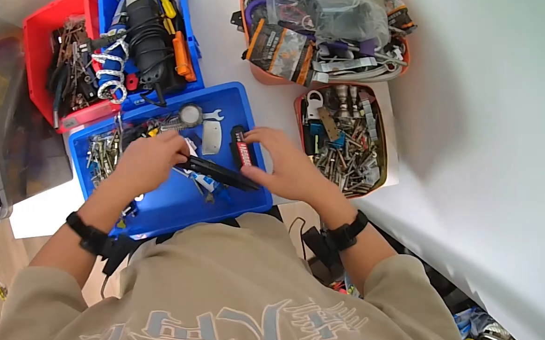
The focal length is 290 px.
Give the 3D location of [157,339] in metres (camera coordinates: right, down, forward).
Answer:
(-0.090, 0.142, 0.194)

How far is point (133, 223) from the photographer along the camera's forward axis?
64.8 cm

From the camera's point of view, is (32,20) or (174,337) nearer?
(174,337)

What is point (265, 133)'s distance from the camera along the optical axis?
475mm

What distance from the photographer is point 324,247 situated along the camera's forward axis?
465 mm

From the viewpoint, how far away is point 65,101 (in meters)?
0.55

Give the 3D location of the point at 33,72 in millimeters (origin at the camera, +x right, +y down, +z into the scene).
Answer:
(-552, -259, 485)

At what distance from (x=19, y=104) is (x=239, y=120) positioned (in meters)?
0.52

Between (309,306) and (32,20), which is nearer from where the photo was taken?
(309,306)

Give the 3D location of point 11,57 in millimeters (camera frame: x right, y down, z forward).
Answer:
(-608, -306, 443)

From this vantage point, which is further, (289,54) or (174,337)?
(289,54)

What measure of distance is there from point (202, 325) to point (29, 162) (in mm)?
549

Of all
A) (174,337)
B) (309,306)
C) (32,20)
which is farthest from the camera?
(32,20)

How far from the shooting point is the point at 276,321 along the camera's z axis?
0.740 feet

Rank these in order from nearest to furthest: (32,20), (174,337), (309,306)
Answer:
(174,337) < (309,306) < (32,20)

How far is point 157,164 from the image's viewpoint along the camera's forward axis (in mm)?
393

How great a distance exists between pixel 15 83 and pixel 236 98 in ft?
1.73

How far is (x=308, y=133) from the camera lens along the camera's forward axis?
649mm

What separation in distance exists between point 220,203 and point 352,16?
510 mm

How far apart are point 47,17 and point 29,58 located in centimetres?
11.4

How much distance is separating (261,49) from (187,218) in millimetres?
432

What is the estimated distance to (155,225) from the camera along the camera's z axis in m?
0.66

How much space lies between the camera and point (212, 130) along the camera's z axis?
67.5 centimetres
